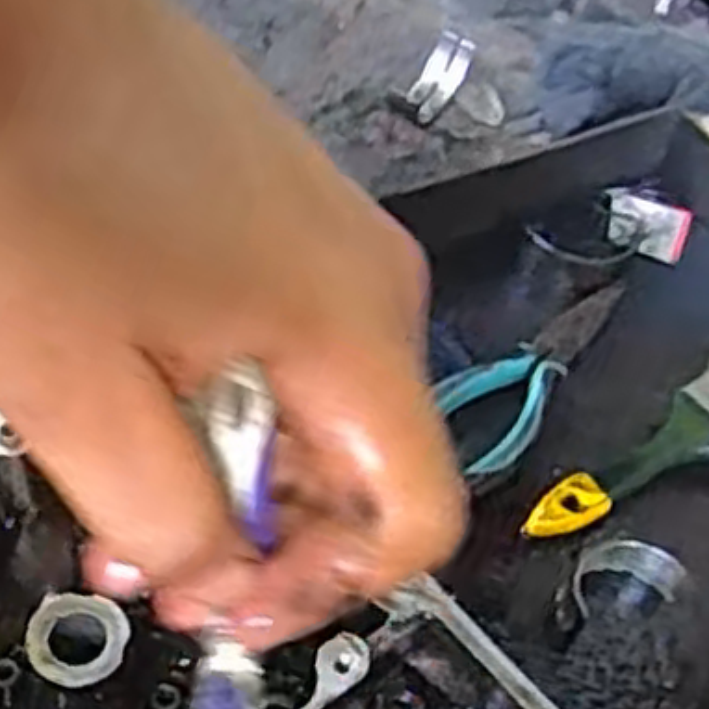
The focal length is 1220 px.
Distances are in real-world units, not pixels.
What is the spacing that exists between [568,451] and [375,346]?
0.446 metres

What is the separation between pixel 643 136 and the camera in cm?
75.6

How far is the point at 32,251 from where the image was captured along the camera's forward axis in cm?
20.0

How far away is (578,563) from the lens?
23.72 inches

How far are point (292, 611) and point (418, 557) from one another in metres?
0.027

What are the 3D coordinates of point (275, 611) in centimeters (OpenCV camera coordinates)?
(-1.5, 4.8, 22.5)

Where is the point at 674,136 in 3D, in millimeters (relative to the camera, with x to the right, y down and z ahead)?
(182, -123, 759)

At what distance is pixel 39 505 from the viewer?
1.550ft

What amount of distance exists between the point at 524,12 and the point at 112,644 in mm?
656

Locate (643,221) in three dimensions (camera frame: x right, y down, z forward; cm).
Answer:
(16.9, -7.6, 77.1)

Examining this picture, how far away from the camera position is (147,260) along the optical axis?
0.197m

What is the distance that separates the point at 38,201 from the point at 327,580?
0.083 m

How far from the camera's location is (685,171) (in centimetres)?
77.1

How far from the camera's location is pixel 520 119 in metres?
0.857

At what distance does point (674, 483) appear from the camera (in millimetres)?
663

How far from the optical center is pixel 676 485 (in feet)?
2.175

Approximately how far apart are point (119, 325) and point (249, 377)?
0.97 inches

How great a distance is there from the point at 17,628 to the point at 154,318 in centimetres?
29.7
